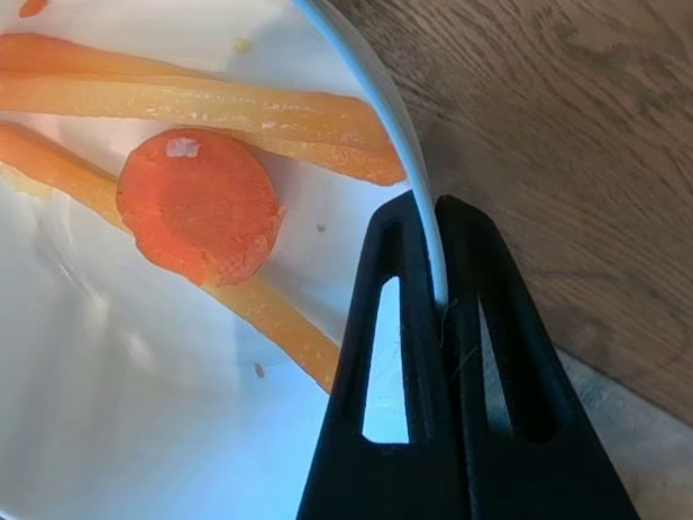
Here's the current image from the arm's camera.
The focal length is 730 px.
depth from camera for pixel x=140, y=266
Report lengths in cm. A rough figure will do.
about 16 cm

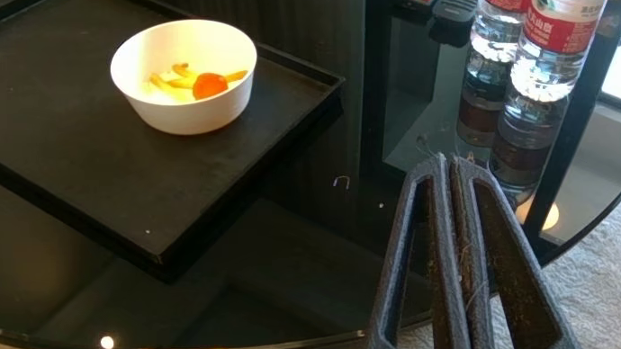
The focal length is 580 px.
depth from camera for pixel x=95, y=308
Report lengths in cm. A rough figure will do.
about 42 cm

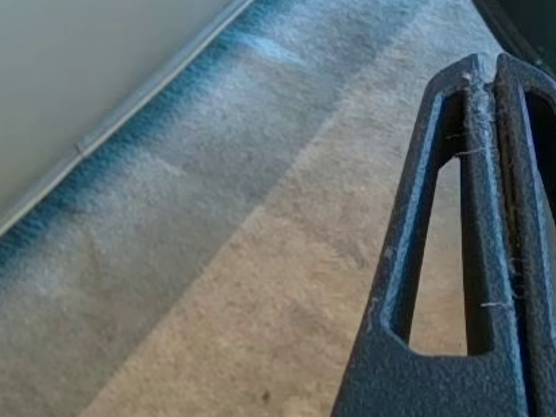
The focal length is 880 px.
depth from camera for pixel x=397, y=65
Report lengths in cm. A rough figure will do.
about 117 cm

